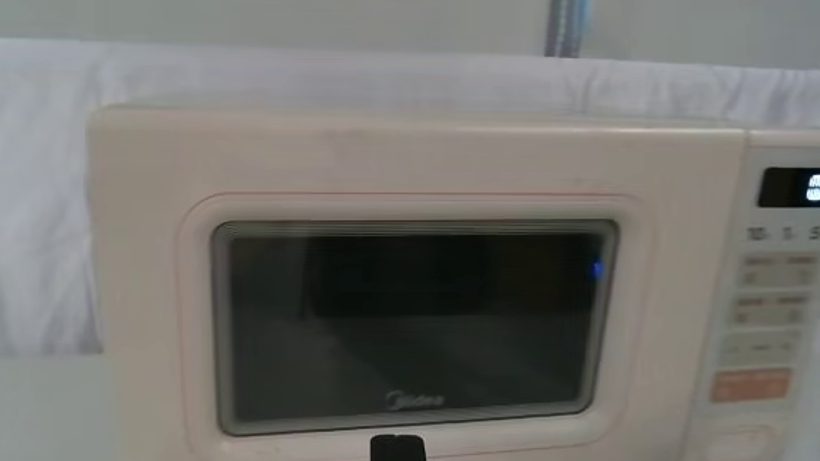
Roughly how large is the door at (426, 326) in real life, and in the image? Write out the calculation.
Actual size ≈ 22.7 cm
Edge pixels: (215, 329), (603, 325)
Apparent size = √((603 − 215)² + (329 − 325)²) = 388 px
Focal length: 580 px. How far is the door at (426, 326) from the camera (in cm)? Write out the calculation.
Distance from the camera = focal length × actual size / apparent size = 580 × 22.7 / 388 = 33.9 cm
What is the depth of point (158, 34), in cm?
78.9
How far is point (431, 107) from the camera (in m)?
0.64
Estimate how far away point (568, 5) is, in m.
0.88
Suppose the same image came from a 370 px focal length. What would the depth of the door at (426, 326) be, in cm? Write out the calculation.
Distance from the camera = focal length × actual size / apparent size = 370 × 22.7 / 388 = 21.6 cm
